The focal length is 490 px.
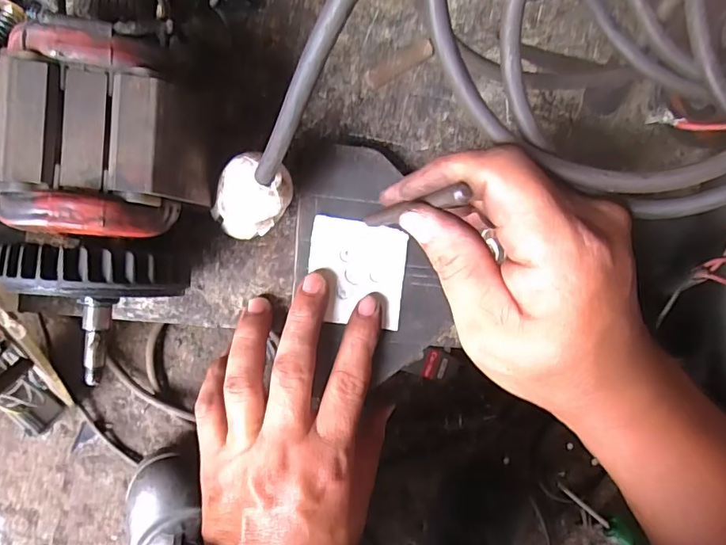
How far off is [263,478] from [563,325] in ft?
0.542

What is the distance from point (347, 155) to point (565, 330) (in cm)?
15.8

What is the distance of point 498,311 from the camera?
0.194 metres

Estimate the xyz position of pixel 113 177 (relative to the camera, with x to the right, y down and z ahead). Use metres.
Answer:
(-0.100, -0.038, 0.194)

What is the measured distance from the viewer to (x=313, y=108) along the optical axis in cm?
28.7

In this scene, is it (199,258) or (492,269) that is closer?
(492,269)

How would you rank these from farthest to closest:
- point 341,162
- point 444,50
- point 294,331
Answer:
1. point 341,162
2. point 294,331
3. point 444,50

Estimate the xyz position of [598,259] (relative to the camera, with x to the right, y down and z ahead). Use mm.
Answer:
(83, -5, 171)

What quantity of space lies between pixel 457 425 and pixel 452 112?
0.420 meters

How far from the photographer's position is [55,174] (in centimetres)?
19.0

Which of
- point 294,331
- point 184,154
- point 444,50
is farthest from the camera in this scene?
point 294,331

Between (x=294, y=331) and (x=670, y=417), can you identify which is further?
(x=294, y=331)

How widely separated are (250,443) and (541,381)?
0.148 meters

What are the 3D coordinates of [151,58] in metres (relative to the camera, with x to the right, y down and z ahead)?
(-0.087, -0.088, 0.200)

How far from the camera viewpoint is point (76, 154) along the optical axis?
0.192 metres

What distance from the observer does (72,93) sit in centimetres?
19.2

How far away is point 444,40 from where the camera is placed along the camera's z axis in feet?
0.590

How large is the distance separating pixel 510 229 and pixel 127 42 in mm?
168

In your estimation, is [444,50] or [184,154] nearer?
[444,50]

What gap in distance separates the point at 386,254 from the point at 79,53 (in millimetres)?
172

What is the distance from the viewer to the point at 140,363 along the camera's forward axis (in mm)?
552

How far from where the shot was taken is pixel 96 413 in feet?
1.780

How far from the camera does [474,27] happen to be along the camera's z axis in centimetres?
30.5
